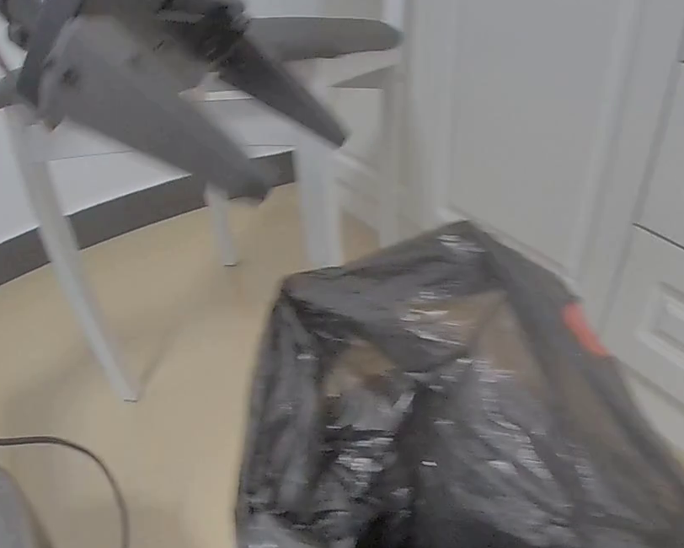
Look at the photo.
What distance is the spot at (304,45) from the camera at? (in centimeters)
roughly 32.1cm
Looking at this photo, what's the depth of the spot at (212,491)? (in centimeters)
roughly 48.6cm
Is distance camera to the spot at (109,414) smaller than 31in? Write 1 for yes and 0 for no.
1
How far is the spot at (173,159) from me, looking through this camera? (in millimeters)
roughly 126mm
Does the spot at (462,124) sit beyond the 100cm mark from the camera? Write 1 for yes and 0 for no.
0
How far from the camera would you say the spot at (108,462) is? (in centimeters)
roughly 54.1cm
